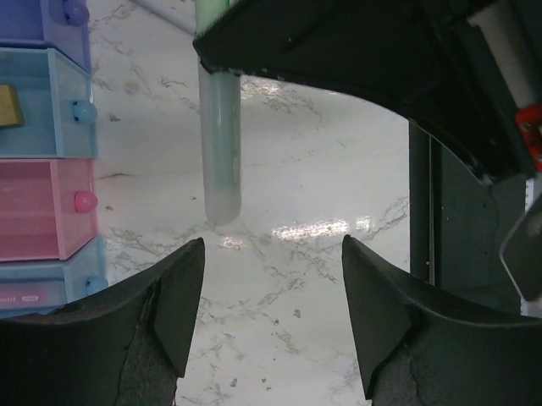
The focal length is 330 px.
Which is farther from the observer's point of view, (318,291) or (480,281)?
(480,281)

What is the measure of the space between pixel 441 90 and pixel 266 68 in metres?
0.063

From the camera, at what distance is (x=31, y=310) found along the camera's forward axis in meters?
0.299

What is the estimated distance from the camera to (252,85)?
0.324 metres

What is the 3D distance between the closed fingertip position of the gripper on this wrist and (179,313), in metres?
0.053

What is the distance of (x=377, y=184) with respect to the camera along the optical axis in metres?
0.365

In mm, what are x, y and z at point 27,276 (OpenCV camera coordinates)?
(-220, 64, 291)

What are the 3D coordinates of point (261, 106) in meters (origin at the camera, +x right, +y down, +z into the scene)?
(-0.014, -0.097, 0.329)

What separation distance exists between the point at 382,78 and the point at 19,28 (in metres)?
0.311

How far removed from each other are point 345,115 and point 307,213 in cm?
11.0

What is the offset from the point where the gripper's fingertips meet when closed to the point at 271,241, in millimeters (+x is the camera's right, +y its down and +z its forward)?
(-3, 21, 202)

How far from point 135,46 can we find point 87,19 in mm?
46

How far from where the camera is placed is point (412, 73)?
4.27 inches

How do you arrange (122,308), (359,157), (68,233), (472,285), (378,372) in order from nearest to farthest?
(122,308)
(378,372)
(68,233)
(359,157)
(472,285)

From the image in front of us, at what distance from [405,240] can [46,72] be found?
0.389 metres

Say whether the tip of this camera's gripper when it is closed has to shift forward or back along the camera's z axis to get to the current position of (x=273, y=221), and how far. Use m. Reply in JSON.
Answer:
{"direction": "forward", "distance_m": 0.199}

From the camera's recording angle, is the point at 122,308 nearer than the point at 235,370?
Yes

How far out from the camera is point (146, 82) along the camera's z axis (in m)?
0.306

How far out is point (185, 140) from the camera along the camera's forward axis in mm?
320

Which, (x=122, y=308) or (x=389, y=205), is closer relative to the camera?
(x=122, y=308)

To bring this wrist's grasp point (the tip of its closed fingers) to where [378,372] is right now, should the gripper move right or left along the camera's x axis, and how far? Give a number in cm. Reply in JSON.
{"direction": "right", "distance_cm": 3.2}

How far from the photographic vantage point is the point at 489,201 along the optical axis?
1.273 ft

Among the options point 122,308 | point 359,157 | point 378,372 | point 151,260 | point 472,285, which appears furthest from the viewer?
point 472,285

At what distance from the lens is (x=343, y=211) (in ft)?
1.186

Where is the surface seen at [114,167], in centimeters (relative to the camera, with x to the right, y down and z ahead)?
(-15.2, -3.4, 31.1)

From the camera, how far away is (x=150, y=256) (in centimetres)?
32.9

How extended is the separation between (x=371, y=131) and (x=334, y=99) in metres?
0.053
